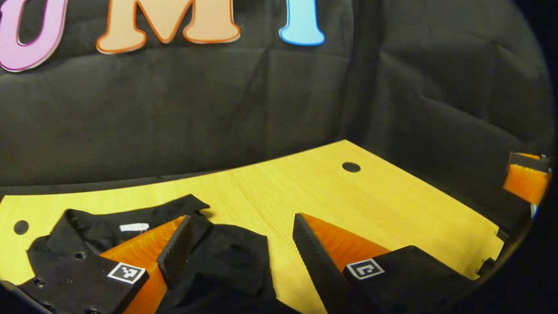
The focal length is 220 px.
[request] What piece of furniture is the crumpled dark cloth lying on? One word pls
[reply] Table
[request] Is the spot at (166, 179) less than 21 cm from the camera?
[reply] Nope.
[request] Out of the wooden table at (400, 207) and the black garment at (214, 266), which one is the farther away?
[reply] The wooden table.
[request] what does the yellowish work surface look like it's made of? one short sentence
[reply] It looks like it's made of wood.
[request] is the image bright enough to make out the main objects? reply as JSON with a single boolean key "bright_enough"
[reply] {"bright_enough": true}
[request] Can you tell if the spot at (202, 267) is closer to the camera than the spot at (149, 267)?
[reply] Nope.
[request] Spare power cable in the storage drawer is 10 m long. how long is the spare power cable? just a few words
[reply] 10 m long
